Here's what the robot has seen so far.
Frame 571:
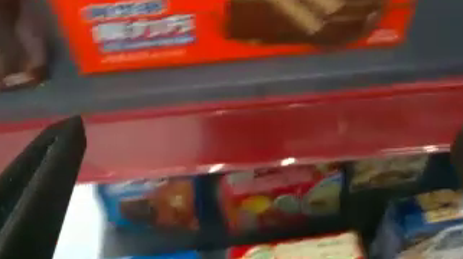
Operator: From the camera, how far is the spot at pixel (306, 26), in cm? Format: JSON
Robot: {"value_cm": 17.5}
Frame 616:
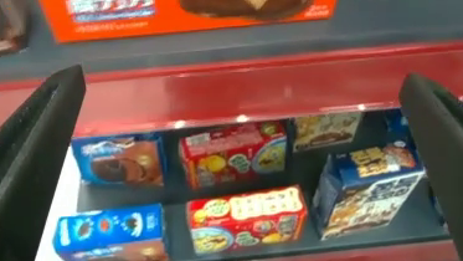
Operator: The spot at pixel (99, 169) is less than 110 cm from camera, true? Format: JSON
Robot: {"value": true}
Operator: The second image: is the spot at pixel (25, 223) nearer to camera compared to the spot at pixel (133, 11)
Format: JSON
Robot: {"value": true}
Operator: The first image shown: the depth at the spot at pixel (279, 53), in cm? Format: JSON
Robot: {"value_cm": 18.4}
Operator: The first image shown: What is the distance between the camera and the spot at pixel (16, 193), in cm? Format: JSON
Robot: {"value_cm": 9.6}
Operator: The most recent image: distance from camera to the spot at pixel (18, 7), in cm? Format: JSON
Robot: {"value_cm": 16.8}
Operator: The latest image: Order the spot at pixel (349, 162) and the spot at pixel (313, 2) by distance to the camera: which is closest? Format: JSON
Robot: {"value": "spot at pixel (313, 2)"}
